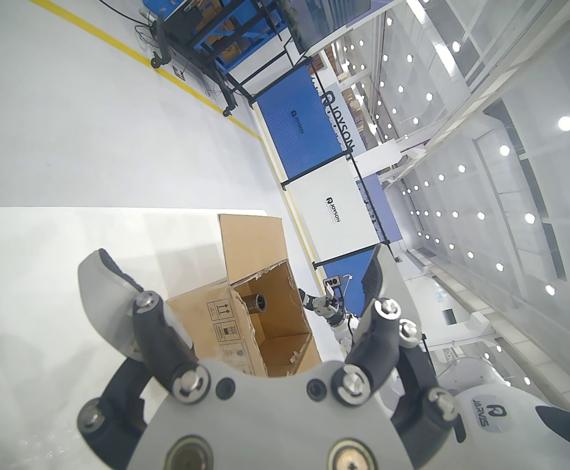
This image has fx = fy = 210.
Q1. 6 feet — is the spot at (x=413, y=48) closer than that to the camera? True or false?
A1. false

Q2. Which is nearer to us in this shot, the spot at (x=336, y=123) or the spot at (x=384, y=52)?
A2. the spot at (x=336, y=123)

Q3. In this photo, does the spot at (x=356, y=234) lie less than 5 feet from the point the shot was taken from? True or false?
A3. false

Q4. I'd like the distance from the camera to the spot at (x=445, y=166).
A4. 17.3 feet

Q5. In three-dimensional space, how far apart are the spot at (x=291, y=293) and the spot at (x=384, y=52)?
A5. 22.1 feet

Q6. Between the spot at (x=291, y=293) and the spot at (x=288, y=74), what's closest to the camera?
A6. the spot at (x=291, y=293)

